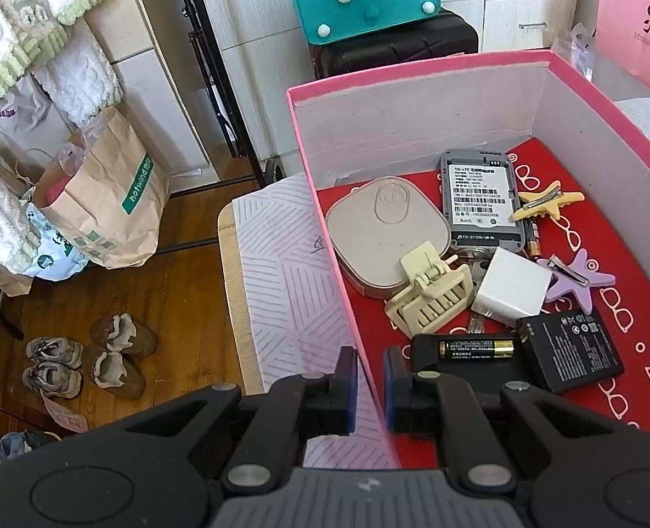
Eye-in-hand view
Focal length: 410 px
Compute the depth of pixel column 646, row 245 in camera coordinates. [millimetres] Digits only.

210

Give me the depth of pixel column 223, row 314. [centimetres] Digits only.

108.9

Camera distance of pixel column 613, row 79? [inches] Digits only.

34.2

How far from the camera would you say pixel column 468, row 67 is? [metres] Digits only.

0.253

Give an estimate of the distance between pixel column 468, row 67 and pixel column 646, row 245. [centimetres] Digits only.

17.7

